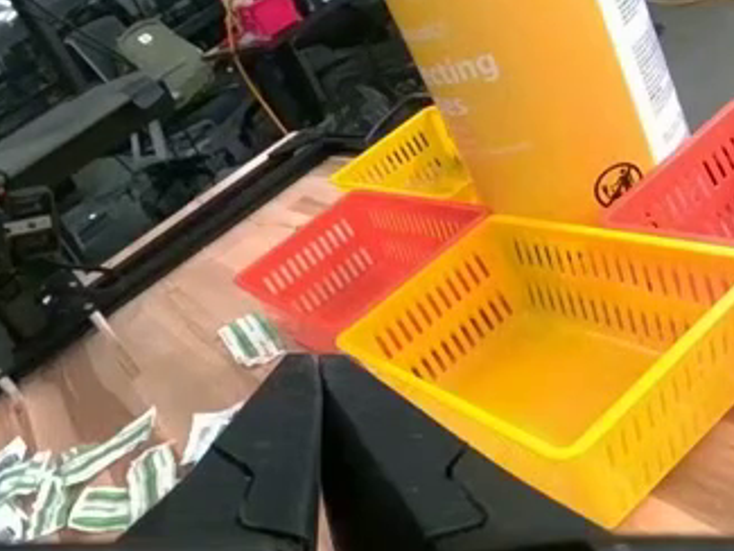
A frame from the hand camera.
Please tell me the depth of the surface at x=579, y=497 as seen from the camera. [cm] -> 26.9 centimetres.
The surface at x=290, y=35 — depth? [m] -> 2.783 metres.
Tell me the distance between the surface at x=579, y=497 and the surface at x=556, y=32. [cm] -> 19.4 centimetres.
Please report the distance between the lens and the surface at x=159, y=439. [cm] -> 45.5 centimetres.
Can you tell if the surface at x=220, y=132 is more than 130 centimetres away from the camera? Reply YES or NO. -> YES.
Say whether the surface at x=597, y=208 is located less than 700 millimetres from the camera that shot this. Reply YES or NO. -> YES.
